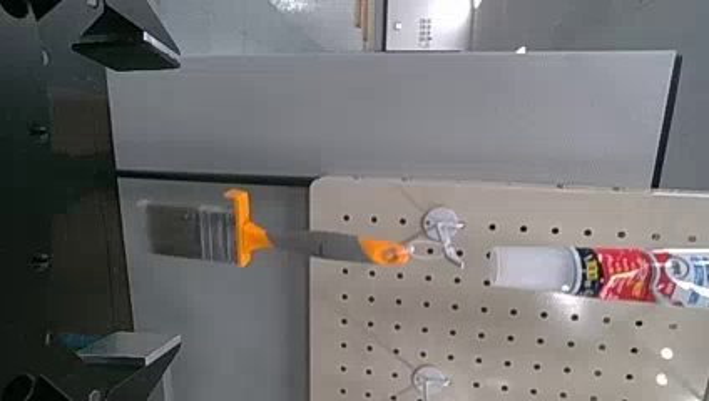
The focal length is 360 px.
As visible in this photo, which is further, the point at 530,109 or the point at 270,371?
the point at 270,371

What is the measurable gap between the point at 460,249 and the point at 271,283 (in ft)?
0.742

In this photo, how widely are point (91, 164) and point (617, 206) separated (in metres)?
0.555

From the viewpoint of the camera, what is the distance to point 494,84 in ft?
1.161

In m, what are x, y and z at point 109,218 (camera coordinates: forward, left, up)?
(0.444, 0.305, -0.016)

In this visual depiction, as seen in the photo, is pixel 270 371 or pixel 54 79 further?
pixel 270 371

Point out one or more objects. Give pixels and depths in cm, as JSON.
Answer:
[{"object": "yellow paint brush", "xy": [251, 238], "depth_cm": 30.2}]

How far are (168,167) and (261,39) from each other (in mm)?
1035

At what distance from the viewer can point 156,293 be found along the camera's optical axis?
18.55 inches

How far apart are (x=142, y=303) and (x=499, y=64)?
51.6 cm

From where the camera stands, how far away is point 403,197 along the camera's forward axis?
1.187 feet

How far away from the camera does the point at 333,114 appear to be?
0.384 metres

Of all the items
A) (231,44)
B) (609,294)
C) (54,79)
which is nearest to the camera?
(609,294)

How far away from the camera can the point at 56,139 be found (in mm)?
377

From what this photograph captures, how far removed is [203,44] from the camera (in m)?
1.188

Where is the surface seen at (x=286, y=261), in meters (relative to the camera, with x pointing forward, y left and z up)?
(0.430, 0.083, -0.067)

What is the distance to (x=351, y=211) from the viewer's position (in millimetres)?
373

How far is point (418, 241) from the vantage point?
36.7cm
